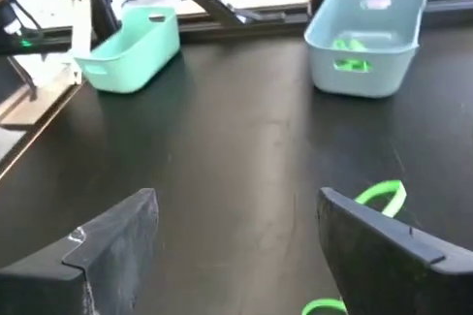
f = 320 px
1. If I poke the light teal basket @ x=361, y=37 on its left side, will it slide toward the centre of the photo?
no
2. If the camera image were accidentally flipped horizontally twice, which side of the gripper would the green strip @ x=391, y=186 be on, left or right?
right
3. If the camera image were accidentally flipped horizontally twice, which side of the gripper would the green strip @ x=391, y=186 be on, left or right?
right
